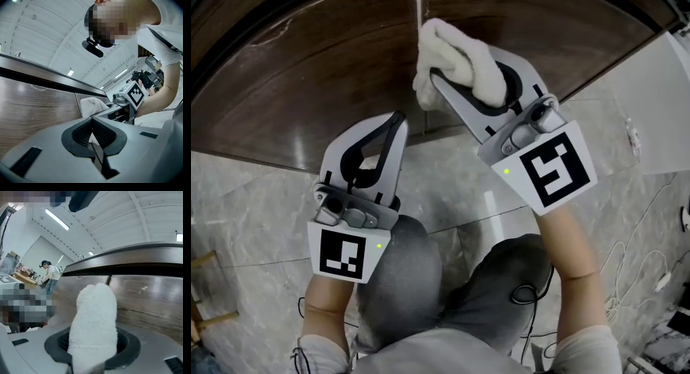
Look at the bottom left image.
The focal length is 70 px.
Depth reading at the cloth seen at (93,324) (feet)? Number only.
0.2
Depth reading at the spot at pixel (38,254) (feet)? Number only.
10.1
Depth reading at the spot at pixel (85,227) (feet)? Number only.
7.2
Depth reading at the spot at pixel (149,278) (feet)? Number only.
0.3
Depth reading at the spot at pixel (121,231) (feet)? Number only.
5.9
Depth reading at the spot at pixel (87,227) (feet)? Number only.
7.1
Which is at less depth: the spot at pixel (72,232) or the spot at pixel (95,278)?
spot at pixel (95,278)
